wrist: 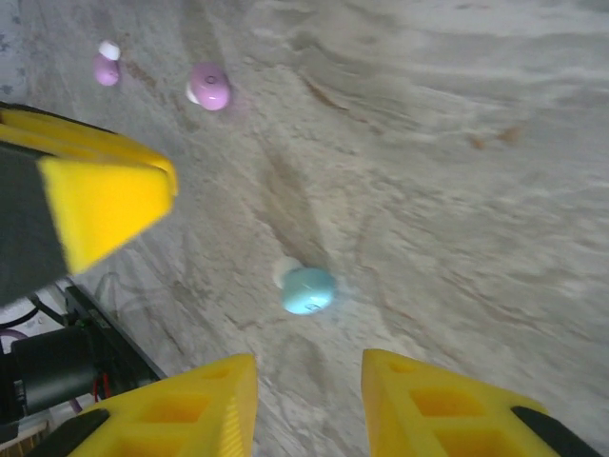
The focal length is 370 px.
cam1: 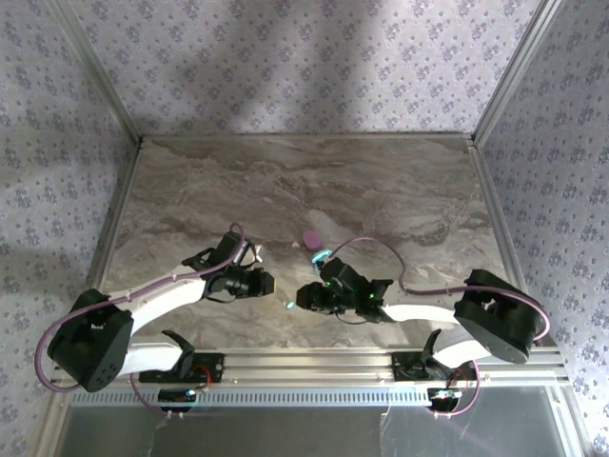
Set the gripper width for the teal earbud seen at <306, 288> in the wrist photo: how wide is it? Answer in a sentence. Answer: To grasp the teal earbud seen at <306, 288> in the wrist photo, the gripper must open about 17 mm.
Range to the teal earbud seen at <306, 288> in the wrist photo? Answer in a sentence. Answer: From where the picture was taken, the teal earbud seen at <306, 288> in the wrist photo is about 130 mm away.
